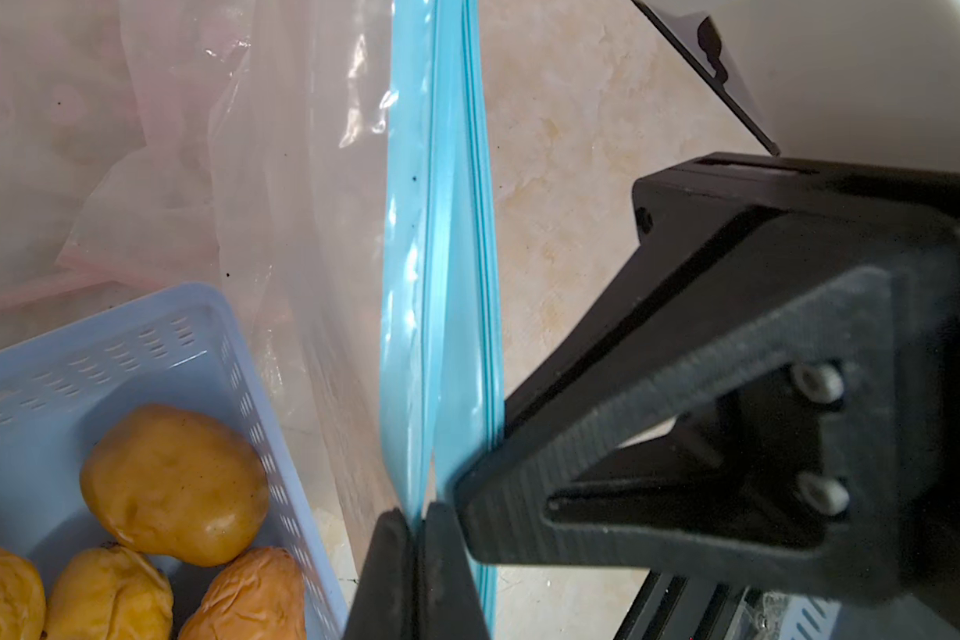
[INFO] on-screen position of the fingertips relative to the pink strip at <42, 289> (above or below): Below
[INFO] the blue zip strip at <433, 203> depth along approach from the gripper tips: 1.1 cm
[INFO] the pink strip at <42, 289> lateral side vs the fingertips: Left
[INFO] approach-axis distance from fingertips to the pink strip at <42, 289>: 19.4 cm
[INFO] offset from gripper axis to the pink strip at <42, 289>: 20.8 cm left, 6.7 cm down
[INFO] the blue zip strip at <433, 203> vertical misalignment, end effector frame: 5.8 cm up
